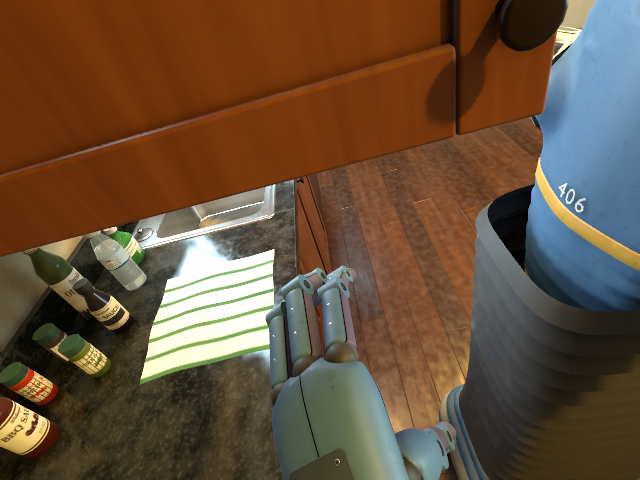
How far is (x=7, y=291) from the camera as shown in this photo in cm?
78.9

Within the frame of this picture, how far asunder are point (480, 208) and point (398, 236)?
0.541 meters

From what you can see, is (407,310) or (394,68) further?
(407,310)

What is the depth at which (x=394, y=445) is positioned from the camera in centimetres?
15.4

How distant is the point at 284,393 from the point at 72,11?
0.220 metres

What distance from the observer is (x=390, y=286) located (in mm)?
1897

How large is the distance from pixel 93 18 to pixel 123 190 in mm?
98

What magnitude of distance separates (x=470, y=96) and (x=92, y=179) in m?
0.241

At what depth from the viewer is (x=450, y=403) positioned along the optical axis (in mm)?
1212

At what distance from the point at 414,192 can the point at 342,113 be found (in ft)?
7.743

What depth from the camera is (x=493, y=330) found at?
27.72 inches

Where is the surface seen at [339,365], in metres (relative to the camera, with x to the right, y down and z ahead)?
(0.010, 0.062, 0.173)

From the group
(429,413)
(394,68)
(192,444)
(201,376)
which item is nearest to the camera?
(394,68)

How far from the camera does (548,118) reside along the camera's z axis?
0.541 m

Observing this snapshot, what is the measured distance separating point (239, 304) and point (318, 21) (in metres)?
0.705

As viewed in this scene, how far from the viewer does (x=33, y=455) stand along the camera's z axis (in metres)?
0.637

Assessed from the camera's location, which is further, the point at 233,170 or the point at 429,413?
the point at 429,413

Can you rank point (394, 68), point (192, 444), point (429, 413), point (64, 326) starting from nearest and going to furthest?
point (394, 68), point (192, 444), point (64, 326), point (429, 413)

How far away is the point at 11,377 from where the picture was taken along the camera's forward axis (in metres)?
0.673

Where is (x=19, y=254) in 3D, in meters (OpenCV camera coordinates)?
(-0.723, 0.035, 0.837)

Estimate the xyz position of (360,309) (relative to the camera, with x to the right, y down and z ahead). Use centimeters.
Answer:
(21.4, 36.7, 183.5)

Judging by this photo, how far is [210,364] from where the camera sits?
0.707 m

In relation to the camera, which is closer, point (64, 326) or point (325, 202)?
point (64, 326)
